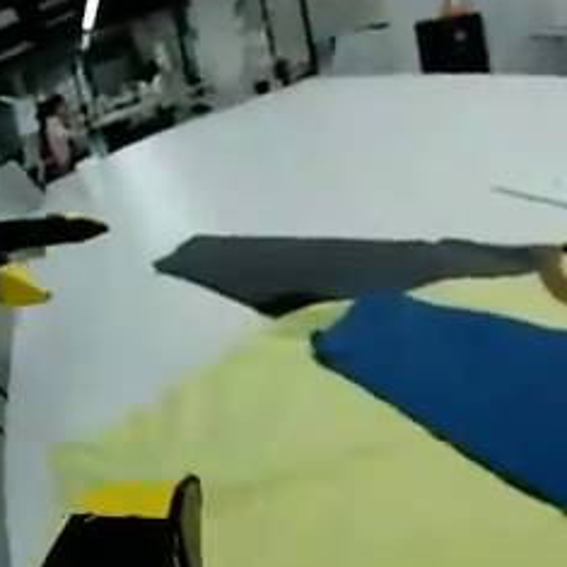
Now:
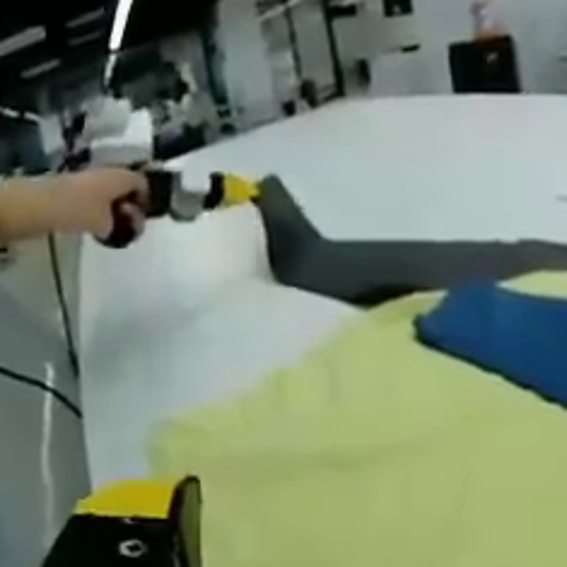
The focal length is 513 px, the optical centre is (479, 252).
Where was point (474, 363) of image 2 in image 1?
[367, 388]
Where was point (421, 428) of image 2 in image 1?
[300, 462]
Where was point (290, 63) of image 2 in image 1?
[264, 42]
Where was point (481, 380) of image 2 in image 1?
[372, 409]
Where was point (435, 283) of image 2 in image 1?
[344, 291]
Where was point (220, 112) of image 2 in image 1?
[192, 92]
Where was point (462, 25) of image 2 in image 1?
[430, 3]
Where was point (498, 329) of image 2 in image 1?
[398, 348]
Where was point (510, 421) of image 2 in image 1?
[393, 460]
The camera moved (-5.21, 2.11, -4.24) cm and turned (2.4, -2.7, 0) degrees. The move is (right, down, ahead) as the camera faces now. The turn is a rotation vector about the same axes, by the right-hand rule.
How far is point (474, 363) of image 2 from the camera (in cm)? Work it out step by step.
Match in image 1: (367, 388)
Lens distortion: too large to triangulate
Depth by eye ≈ 34.5 cm
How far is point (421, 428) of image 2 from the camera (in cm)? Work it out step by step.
Match in image 1: (300, 462)
Lens distortion: too large to triangulate
Depth by eye ≈ 29.8 cm
